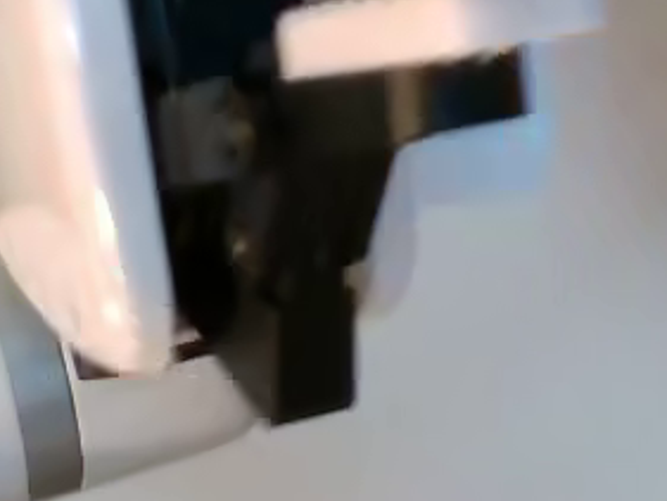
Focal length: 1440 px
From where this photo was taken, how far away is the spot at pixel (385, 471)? roughly 178 cm
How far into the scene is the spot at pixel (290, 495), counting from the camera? roughly 176 cm
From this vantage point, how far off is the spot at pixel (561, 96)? roughly 194 cm
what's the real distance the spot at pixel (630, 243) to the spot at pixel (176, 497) roughly 67 cm
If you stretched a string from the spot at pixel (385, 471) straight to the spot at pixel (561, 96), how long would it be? roughly 56 cm
